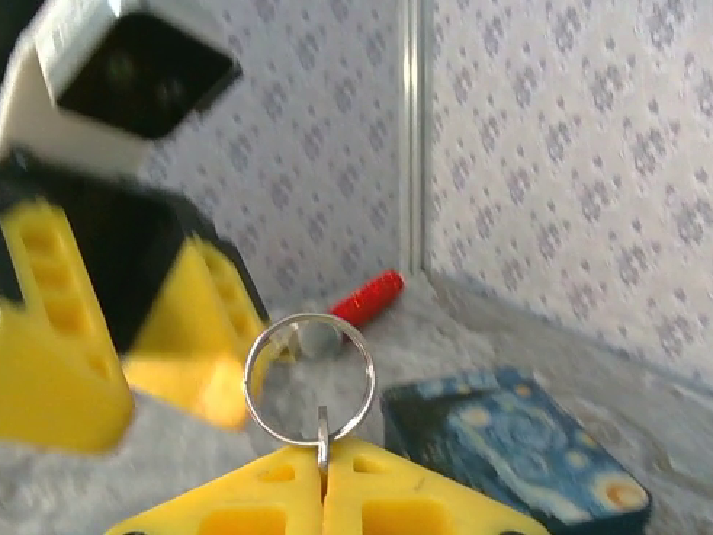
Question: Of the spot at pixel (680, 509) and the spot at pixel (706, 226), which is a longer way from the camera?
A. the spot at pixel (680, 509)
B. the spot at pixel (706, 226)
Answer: B. the spot at pixel (706, 226)

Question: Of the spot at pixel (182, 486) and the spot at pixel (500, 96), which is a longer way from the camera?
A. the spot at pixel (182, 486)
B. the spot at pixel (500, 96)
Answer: B. the spot at pixel (500, 96)

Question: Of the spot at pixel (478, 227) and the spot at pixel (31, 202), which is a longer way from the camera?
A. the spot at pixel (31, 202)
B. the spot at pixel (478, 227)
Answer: B. the spot at pixel (478, 227)

